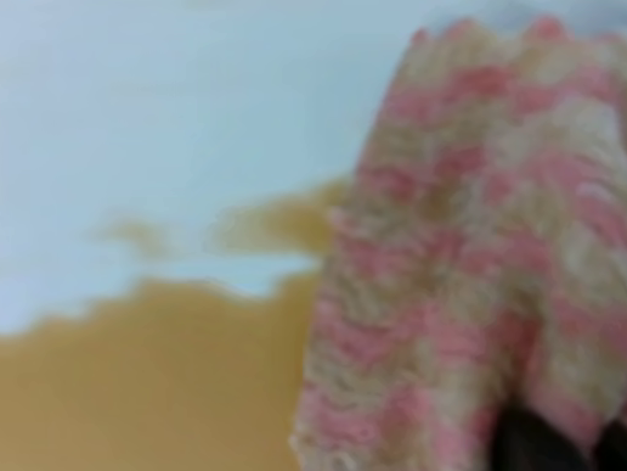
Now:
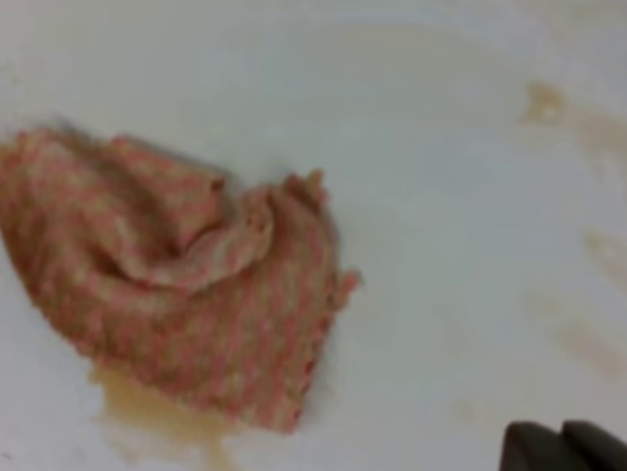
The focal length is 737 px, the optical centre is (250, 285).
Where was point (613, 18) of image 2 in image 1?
out of view
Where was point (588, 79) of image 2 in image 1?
out of view
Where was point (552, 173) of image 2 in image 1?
out of view
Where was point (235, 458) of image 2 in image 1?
out of view
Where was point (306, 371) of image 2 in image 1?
out of view
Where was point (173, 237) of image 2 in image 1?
out of view
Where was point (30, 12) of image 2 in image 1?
out of view
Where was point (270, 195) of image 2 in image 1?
out of view
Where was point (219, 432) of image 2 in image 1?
out of view
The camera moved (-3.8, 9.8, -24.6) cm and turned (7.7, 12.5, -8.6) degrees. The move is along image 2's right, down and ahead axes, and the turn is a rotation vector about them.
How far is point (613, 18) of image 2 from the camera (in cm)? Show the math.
Match in image 1: out of view, so can't triangulate
Depth ≈ 34.7 cm
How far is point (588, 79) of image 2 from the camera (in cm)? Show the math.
Match in image 1: out of view, so can't triangulate
Depth ≈ 34.2 cm
